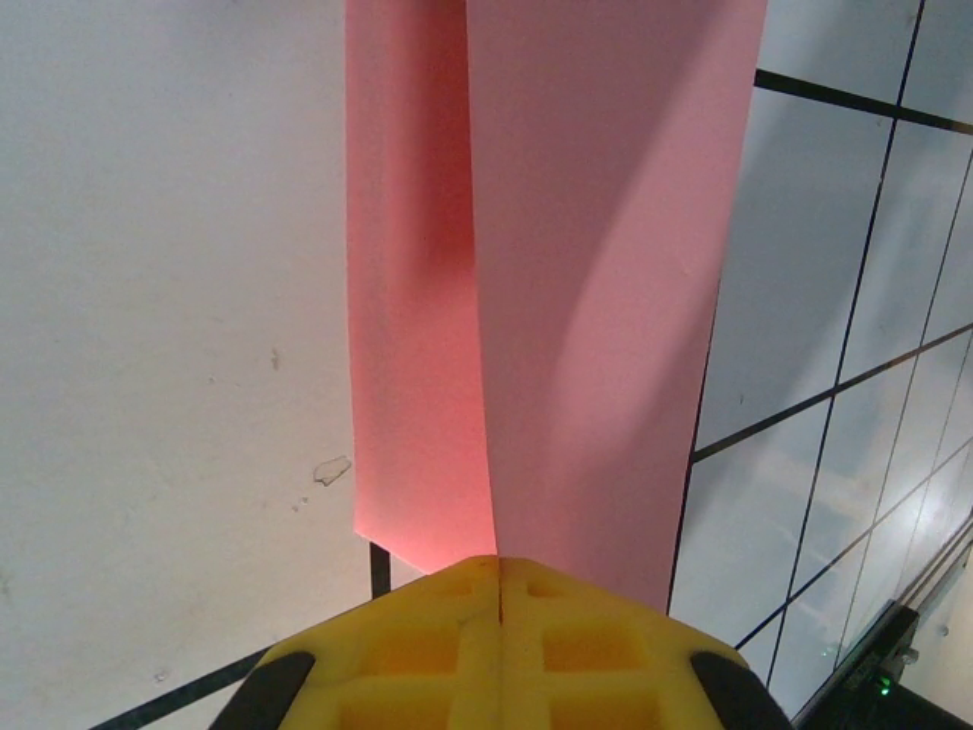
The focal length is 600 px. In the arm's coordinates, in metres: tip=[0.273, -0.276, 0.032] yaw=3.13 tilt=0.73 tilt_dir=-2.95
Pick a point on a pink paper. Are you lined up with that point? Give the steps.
Pink paper: pixel (417, 394)
Going straight down, the gripper lands at: (420, 533)
Error right in the picture ≈ 0.001 m
Error up in the picture ≈ 0.027 m
Picture right, in the arm's axes = (cos(yaw), sin(yaw)) = (cos(3.13), sin(3.13)) = (-1.000, 0.012)
Picture up, in the arm's axes = (-sin(yaw), cos(yaw)) = (-0.012, -1.000)
Move = error right · picture right + error up · picture up = 0.001 · (-1.000, 0.012) + 0.027 · (-0.012, -1.000) = (-0.001, -0.027) m
Target = tip + move = (0.273, -0.276) + (-0.001, -0.027) = (0.272, -0.303) m
Length of the move = √((-0.001)² + (-0.027)²) = 0.027 m
Lined up (within 0.02 m)? 0.027 ≥ 0.02, so no
